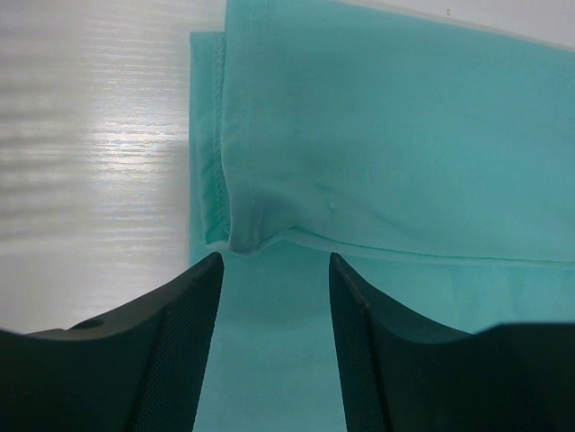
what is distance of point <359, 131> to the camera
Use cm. 18.1 cm
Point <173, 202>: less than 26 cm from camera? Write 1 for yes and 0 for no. 1
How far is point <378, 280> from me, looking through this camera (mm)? 207 mm
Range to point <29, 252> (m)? 0.166 m
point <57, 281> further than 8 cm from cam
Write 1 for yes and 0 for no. 1
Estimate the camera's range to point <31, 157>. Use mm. 156 mm
